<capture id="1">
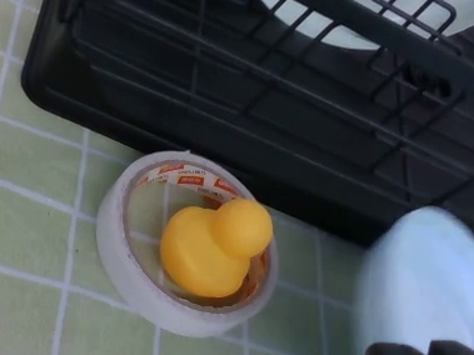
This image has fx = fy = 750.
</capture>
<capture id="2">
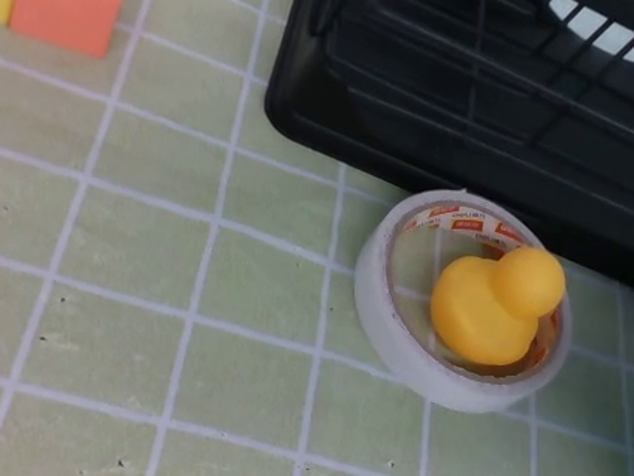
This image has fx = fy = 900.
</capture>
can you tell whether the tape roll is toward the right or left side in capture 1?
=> left
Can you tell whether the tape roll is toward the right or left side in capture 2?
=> right
